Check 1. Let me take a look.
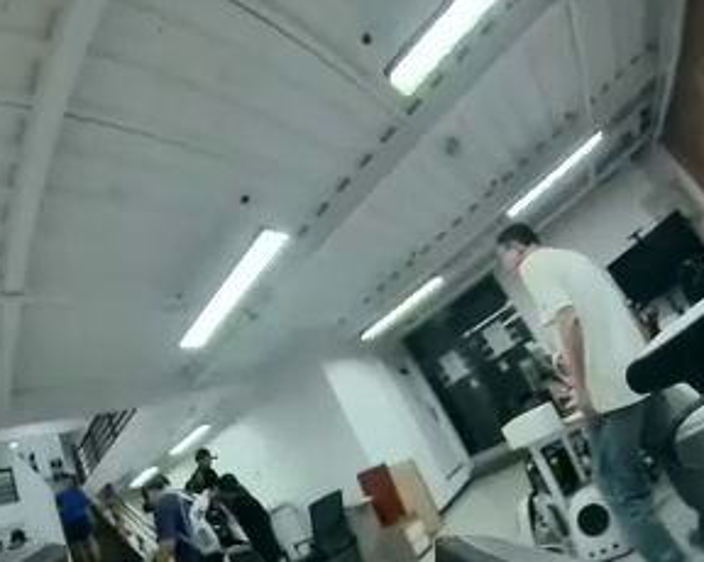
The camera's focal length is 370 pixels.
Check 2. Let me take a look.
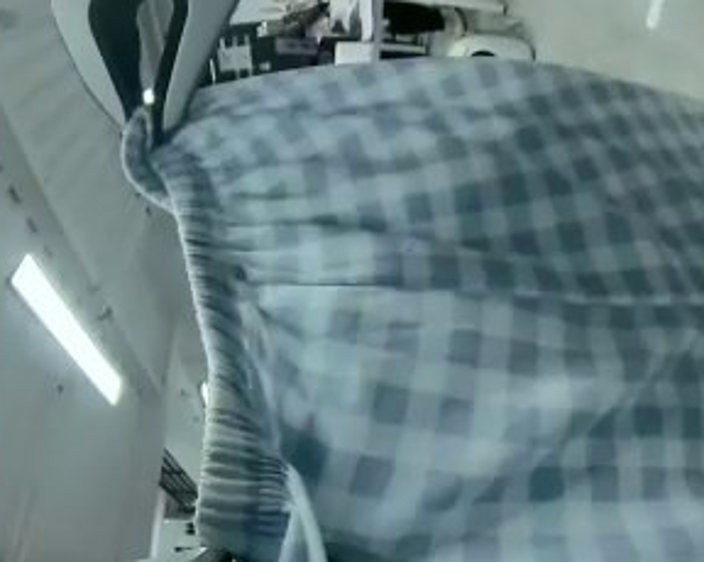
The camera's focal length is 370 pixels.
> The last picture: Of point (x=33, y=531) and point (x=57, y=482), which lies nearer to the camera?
Should be point (x=33, y=531).
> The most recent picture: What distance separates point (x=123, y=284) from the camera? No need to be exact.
Looks like 316 centimeters.
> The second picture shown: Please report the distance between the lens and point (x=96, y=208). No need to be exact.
Maybe 277 centimeters.
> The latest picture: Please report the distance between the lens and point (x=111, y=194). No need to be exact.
Roughly 308 centimeters from the viewpoint.
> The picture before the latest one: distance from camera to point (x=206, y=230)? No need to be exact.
238 centimeters or so.
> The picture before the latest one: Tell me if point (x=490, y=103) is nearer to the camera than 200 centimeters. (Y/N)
N
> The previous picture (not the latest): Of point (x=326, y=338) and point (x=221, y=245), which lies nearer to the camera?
Point (x=221, y=245), I think.
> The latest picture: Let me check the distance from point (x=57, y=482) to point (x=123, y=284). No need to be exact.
Looks like 202 centimeters.
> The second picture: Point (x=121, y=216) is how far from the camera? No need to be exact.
Point (x=121, y=216) sits about 328 centimeters away.
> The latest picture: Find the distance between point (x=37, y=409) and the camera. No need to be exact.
I'd estimate 164 centimeters.
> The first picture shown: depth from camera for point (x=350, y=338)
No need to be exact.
Its depth is about 525 centimeters.
